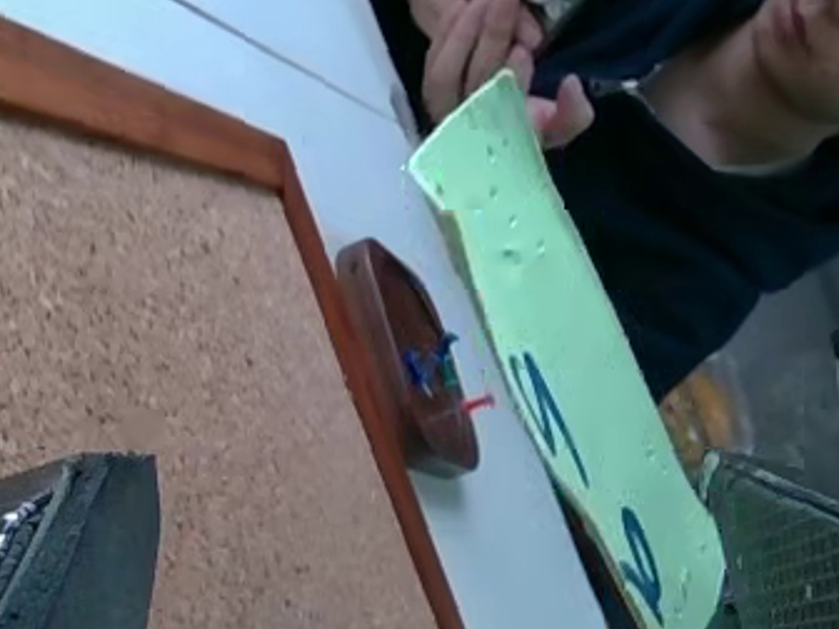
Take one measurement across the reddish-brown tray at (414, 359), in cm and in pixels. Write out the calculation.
True size ≈ 9.8 cm
Edges: (369, 239), (458, 475)
Apparent size = √((458 − 369)² + (475 − 239)²) = 252 px
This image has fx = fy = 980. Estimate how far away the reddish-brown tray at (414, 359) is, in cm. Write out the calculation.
Distance from the camera = focal length × true size / apparent size = 980 × 9.8 / 252 = 38.1 cm
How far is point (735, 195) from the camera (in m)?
0.775
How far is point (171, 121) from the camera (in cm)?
23.3
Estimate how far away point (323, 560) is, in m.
0.230
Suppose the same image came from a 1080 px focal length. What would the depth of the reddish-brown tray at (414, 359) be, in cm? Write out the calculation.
Distance from the camera = focal length × true size / apparent size = 1080 × 9.8 / 252 = 42.0 cm
